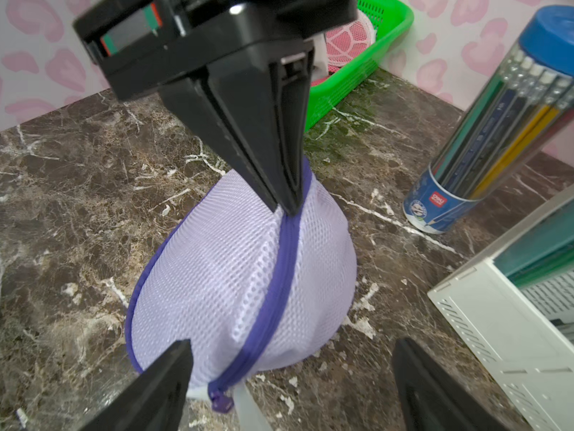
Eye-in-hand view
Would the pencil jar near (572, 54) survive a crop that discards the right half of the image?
no
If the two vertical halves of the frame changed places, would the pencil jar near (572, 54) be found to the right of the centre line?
no
